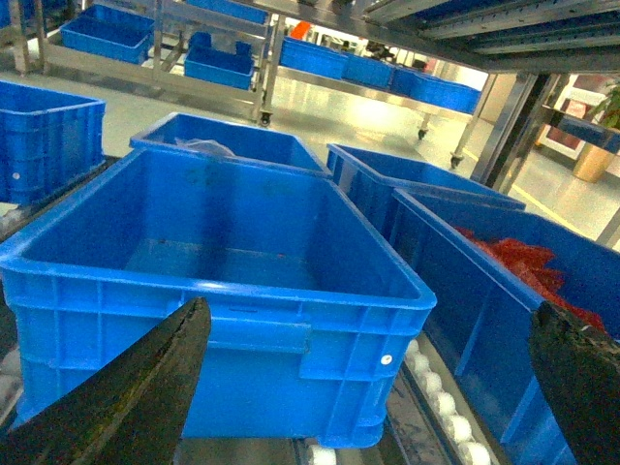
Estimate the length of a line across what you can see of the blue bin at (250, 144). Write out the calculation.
Physical span ~ 34.3 cm
Opposite edges: (147, 128), (314, 154)
Span in pixels = sqrt((314 - 147)**2 + (154 - 128)**2) = 169 px
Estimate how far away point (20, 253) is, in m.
0.254
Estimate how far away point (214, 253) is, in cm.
67.8
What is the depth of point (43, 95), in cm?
93.9
